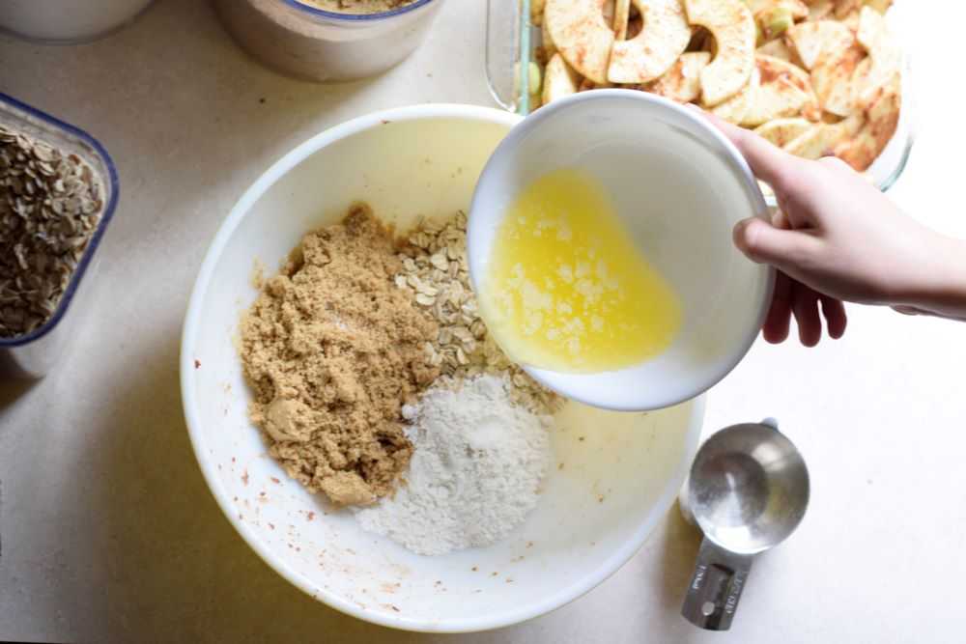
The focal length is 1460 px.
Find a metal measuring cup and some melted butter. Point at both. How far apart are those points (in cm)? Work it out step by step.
Metal measuring cup: pixel (740, 512), depth ≈ 79.8 cm
Melted butter: pixel (574, 283), depth ≈ 69.9 cm
Gap across the image ≈ 15.6 cm
Depth gap = 79.8 - 69.9 = 9.9 cm
Distance = √(gap across the image² + depth gap²) = √(15.6² + 9.9²) = 18.5 cm
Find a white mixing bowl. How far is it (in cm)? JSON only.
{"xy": [335, 546], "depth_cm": 75.0}
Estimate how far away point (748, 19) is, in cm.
78.2
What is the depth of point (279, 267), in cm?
76.8
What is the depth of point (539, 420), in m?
0.777
